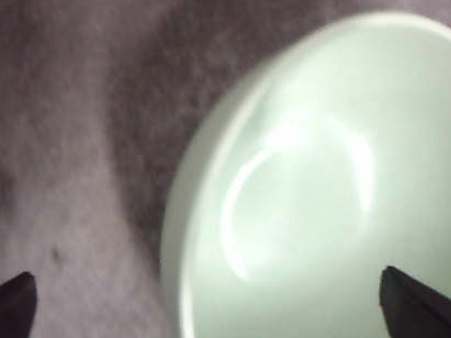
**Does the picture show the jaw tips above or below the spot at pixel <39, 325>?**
above

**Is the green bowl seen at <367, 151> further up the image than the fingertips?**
yes

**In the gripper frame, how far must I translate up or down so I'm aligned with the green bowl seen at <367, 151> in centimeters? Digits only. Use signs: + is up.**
+0.6

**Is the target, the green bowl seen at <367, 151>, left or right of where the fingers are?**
right

